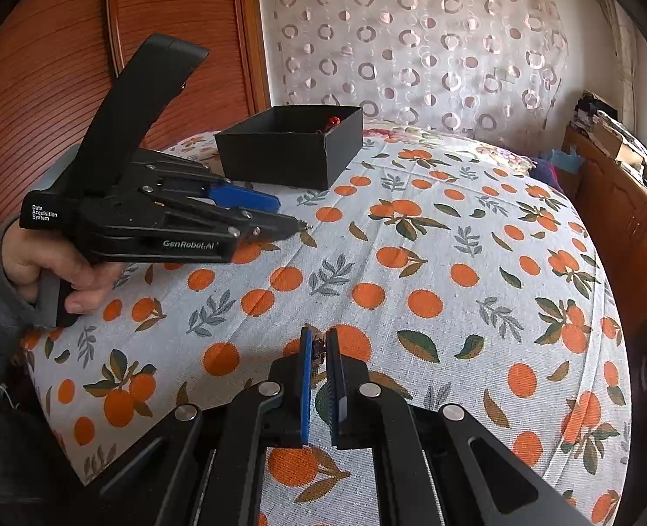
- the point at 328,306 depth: 16 cm
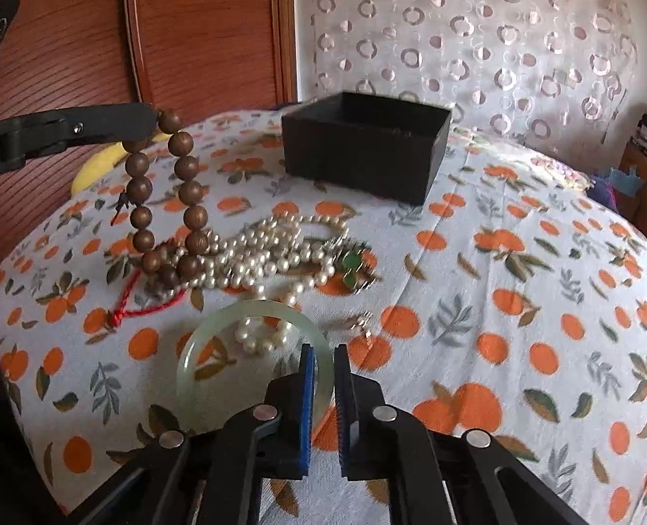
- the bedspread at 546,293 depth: 16 cm
